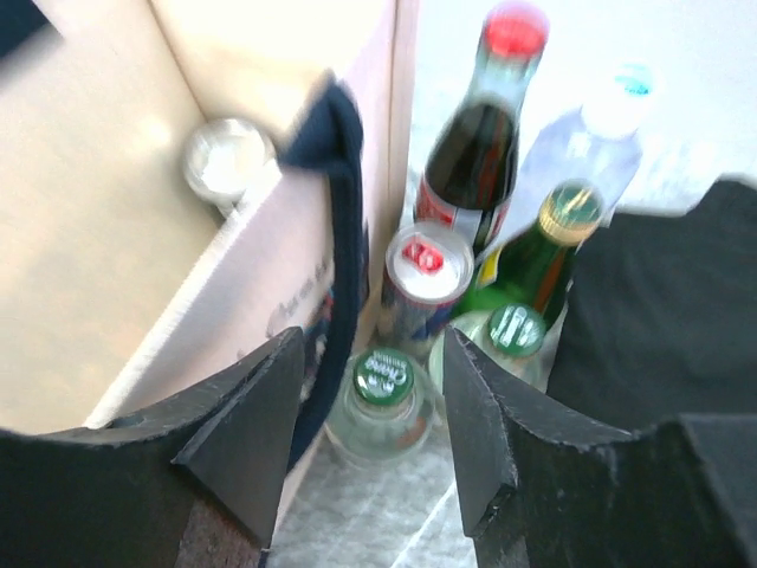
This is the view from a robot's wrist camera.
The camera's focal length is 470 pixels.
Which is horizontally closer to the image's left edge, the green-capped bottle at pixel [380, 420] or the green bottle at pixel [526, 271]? the green-capped bottle
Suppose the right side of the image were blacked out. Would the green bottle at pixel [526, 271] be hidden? yes
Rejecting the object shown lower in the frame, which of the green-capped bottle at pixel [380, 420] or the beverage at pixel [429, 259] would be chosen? the beverage
